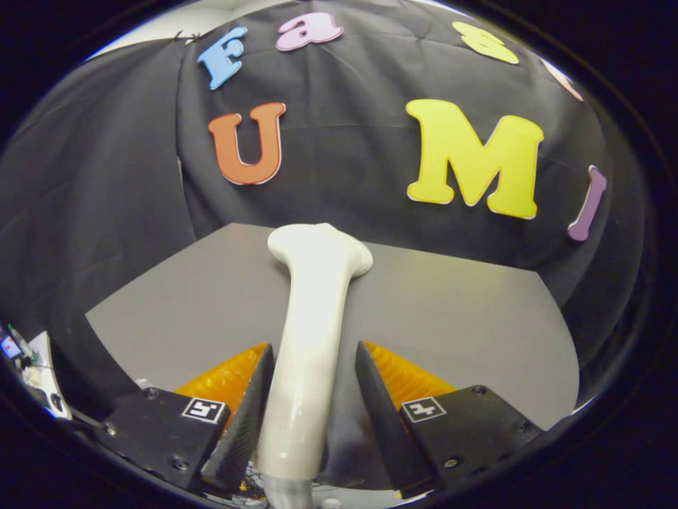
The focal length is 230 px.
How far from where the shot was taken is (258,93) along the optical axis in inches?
18.91

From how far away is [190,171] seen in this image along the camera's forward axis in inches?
24.59

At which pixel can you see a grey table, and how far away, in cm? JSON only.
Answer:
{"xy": [461, 318], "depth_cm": 18.8}

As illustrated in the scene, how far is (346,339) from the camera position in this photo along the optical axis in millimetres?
167

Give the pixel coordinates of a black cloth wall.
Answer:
(94, 184)

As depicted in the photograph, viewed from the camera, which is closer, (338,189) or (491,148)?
(491,148)

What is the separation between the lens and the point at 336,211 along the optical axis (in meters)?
0.633

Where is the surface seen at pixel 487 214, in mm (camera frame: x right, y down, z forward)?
(388, -119, 488)

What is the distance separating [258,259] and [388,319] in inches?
7.07

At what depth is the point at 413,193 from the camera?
0.538 meters

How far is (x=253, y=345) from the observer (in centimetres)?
15.2

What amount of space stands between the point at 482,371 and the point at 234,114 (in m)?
0.863

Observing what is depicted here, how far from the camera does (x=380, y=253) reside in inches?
12.08

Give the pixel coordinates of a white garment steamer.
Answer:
(313, 333)

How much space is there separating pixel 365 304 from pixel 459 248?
18.96 inches

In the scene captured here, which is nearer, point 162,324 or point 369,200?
point 162,324

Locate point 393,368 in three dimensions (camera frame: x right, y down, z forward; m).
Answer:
(0.032, 0.072, 0.109)

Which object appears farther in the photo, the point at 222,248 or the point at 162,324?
the point at 222,248

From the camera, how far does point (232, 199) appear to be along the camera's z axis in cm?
69.3

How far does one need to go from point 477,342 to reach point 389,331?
0.278ft
